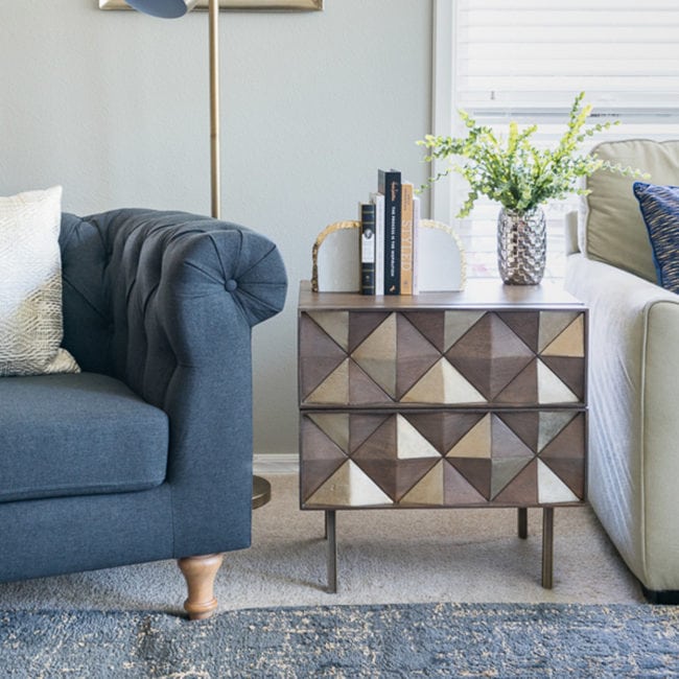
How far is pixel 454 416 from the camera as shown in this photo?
2119 millimetres

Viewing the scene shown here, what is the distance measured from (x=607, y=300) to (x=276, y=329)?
1048mm

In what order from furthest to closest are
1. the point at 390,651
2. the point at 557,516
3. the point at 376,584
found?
the point at 557,516 > the point at 376,584 > the point at 390,651

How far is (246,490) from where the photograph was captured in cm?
201

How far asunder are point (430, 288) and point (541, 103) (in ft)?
2.89

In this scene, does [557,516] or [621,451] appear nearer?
[621,451]

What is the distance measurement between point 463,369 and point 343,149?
3.30 ft

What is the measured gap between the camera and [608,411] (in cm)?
224

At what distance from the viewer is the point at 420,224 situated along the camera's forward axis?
231cm

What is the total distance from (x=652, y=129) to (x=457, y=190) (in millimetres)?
584

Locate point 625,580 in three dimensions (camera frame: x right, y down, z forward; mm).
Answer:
(608, 513, 2213)

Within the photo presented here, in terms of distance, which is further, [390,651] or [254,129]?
[254,129]

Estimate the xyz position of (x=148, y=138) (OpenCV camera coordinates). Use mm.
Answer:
(-525, -554, 2861)

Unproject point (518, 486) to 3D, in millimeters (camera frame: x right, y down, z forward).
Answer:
(369, 302, 2141)

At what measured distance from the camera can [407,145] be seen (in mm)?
2887

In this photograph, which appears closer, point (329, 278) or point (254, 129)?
point (329, 278)

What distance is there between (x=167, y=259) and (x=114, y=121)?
1063 millimetres

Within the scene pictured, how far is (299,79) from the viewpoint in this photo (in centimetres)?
285

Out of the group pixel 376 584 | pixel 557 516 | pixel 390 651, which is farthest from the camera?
pixel 557 516

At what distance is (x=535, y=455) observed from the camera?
6.98ft

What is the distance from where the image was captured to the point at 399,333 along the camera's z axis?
2096 millimetres

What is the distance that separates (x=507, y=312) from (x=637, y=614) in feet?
2.10

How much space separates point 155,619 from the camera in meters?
2.03
